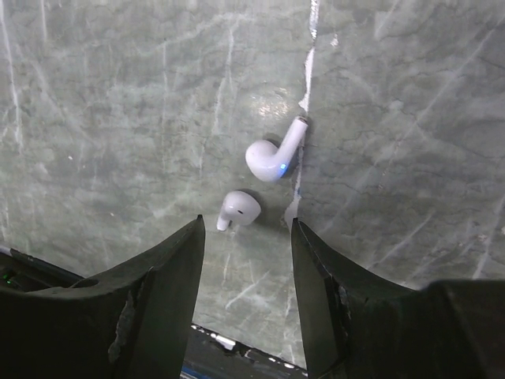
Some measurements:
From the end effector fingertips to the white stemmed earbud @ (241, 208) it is 0.9 cm.
